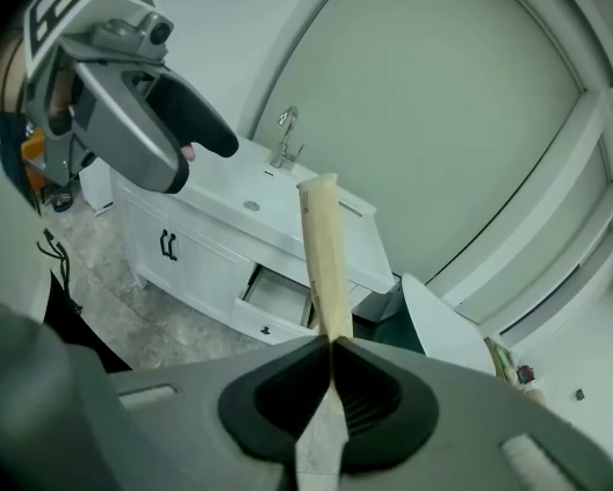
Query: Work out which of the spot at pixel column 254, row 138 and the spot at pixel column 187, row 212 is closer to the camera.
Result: the spot at pixel column 187, row 212
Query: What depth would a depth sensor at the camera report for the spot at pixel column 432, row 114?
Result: 59 centimeters
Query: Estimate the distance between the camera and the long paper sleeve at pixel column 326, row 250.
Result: 13 centimeters
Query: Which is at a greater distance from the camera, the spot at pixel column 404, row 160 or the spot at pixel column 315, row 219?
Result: the spot at pixel column 404, row 160
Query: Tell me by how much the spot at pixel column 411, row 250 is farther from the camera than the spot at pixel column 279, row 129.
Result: 21 centimeters
